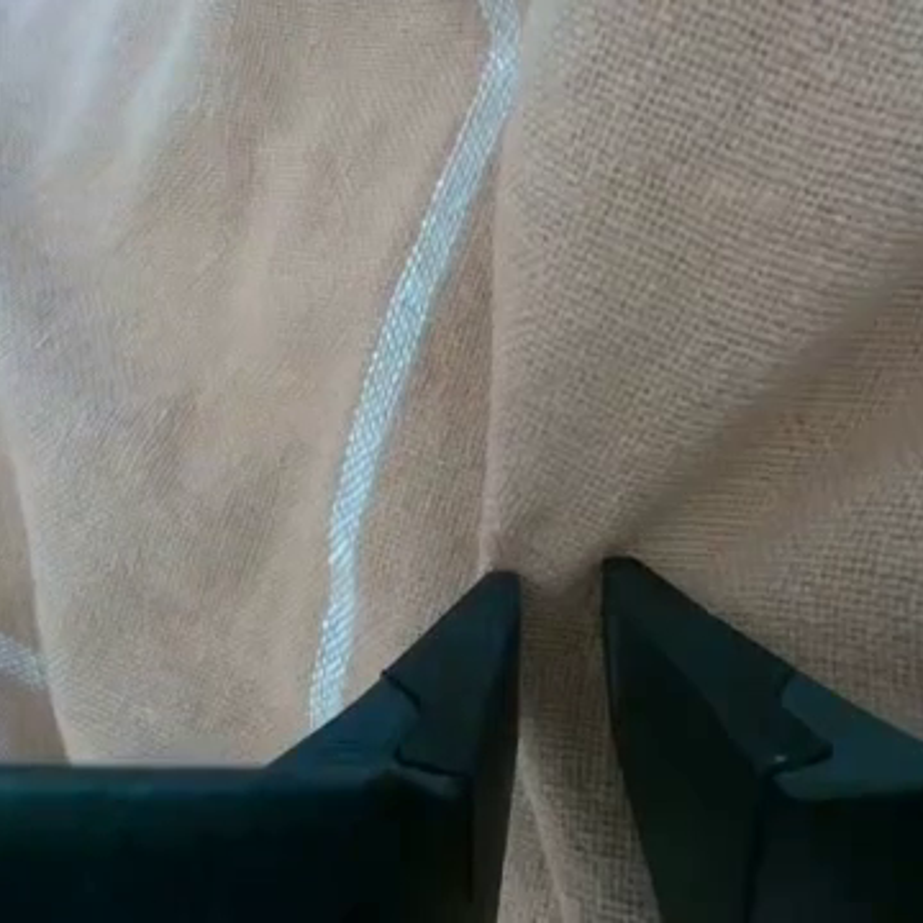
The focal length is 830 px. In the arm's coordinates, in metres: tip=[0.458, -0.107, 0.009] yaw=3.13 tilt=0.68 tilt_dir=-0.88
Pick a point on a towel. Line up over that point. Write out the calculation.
Towel: pixel (544, 555)
Going straight down, the gripper lands at: (565, 613)
Offset right in the picture ≈ 0.000 m
Offset up in the picture ≈ 0.008 m
Picture right, in the arm's axes = (cos(yaw), sin(yaw)) = (cos(3.13), sin(3.13)) = (-1.000, 0.012)
Picture up, in the arm's axes = (-sin(yaw), cos(yaw)) = (-0.012, -1.000)
Move = offset right × picture right + offset up × picture up = 0.000 × (-1.000, 0.012) + 0.008 × (-0.012, -1.000) = (0.000, -0.008) m
Goal = tip + move = (0.458, -0.107) + (0.000, -0.008) = (0.458, -0.115) m
Length of the move = √(0.000² + (-0.008)²) = 0.008 m
Lined up to begin with (within 0.02 m)? 0.008 < 0.02, so yes
